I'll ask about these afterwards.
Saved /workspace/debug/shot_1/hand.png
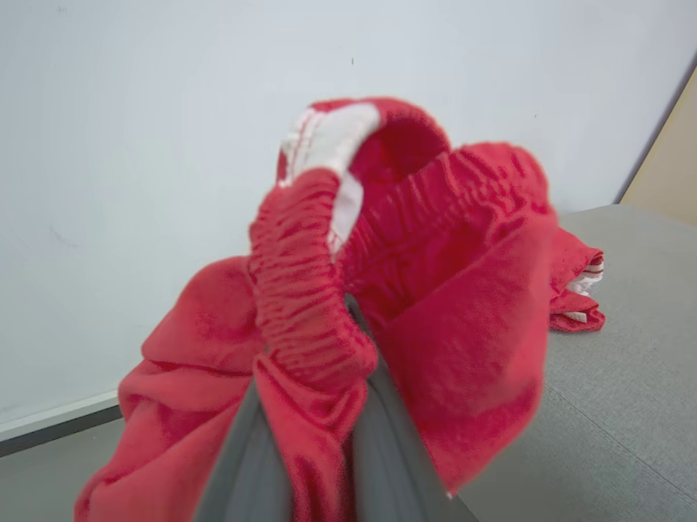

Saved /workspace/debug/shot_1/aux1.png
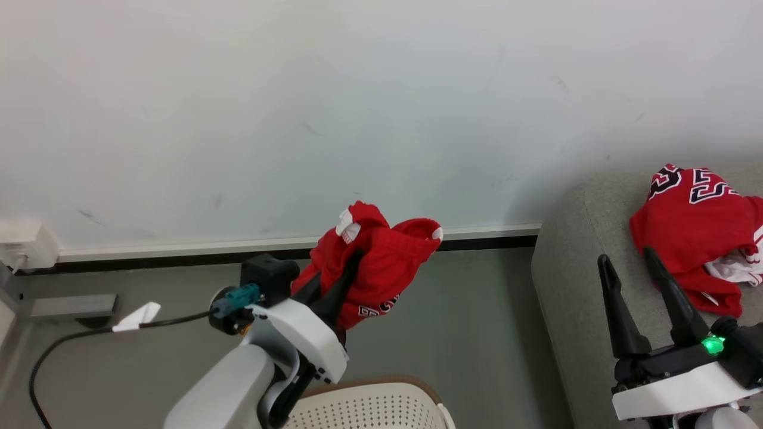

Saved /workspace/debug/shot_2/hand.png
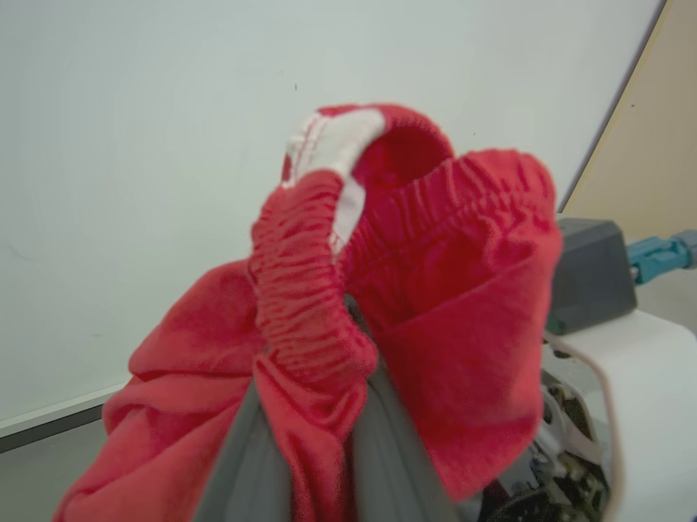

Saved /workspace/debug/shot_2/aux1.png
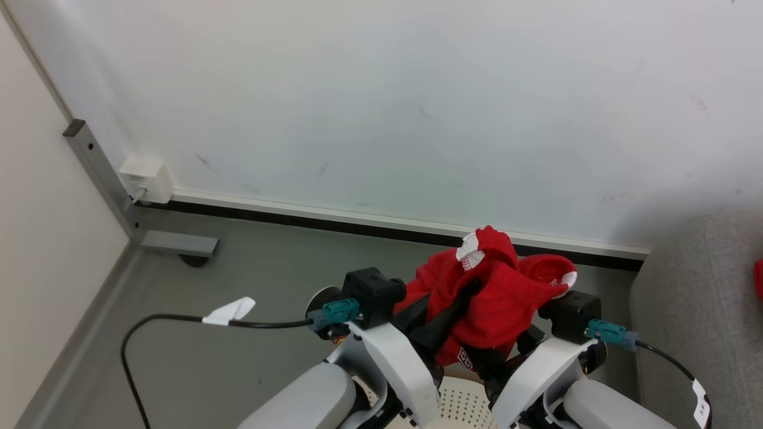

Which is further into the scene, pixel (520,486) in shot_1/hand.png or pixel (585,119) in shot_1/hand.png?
pixel (585,119) in shot_1/hand.png
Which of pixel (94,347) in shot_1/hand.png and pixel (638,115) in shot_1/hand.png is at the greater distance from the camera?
pixel (638,115) in shot_1/hand.png
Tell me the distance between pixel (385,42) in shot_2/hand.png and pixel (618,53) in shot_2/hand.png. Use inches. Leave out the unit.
43.6
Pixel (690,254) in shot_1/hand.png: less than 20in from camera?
no
